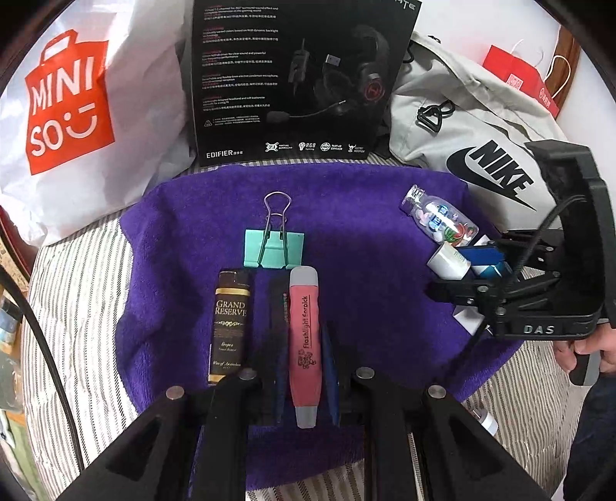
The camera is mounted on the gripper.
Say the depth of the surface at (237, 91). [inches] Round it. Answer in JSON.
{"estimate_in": 7}

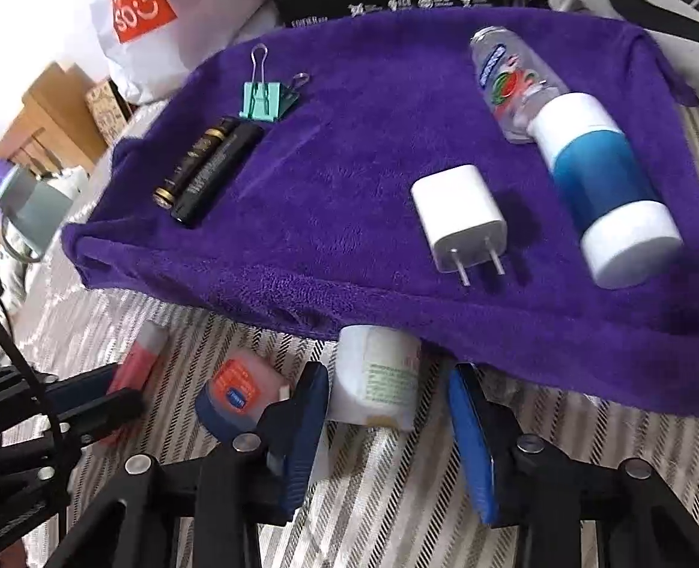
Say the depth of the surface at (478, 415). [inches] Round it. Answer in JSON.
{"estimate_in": 3}

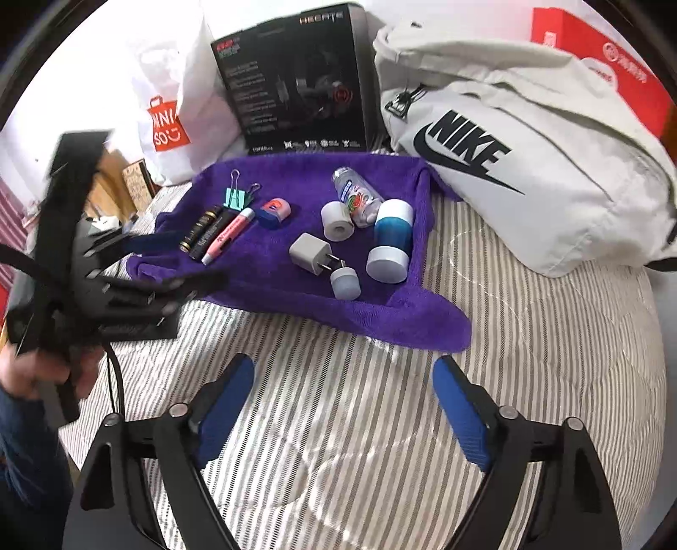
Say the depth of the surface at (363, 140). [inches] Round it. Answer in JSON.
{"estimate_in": 13}

